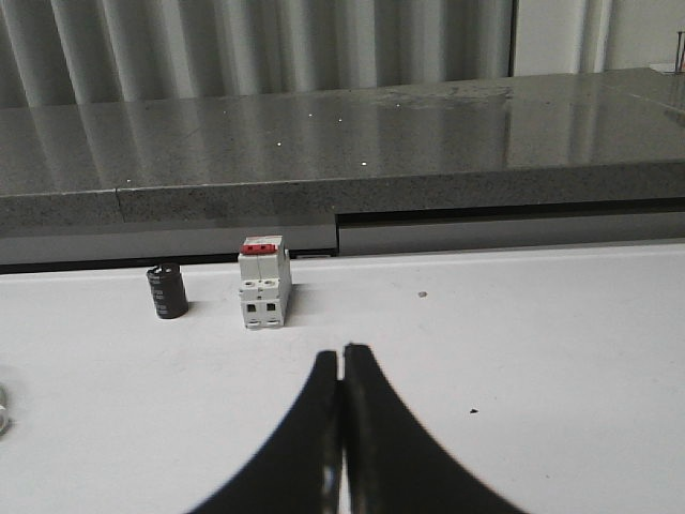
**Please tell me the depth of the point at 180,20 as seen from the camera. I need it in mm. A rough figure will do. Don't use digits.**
one thousand twelve millimetres

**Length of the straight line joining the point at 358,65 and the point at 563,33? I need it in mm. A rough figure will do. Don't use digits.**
four hundred millimetres

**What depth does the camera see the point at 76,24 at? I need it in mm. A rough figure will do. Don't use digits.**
one thousand forty-one millimetres

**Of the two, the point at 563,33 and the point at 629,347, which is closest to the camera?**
the point at 629,347

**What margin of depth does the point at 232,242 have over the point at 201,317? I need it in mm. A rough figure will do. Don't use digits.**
ninety millimetres

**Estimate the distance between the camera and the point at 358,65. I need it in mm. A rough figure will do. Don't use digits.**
one thousand forty-six millimetres

